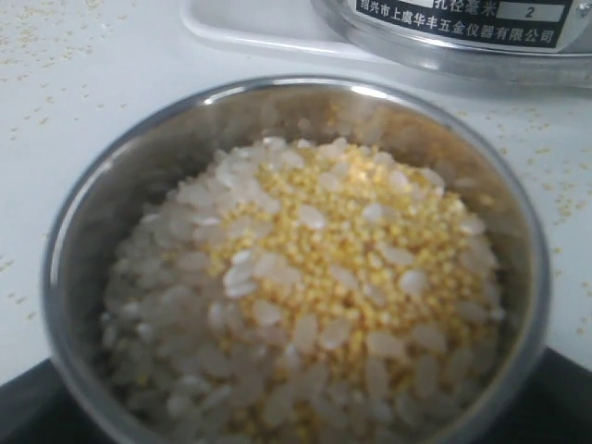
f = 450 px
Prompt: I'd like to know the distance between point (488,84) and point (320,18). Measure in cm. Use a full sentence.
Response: The straight-line distance between point (488,84) and point (320,18) is 9 centimeters.

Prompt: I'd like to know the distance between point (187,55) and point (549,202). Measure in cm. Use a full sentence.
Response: The straight-line distance between point (187,55) and point (549,202) is 17 centimeters.

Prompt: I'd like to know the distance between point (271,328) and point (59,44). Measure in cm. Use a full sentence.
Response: The straight-line distance between point (271,328) and point (59,44) is 22 centimeters.

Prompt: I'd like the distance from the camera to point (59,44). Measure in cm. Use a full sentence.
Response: From the viewpoint of this photo, point (59,44) is 24 centimeters away.

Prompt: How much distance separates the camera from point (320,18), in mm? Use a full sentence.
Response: Point (320,18) sits 235 millimeters from the camera.

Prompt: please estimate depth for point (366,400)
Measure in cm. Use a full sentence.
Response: From where the picture was taken, point (366,400) is about 7 centimeters away.

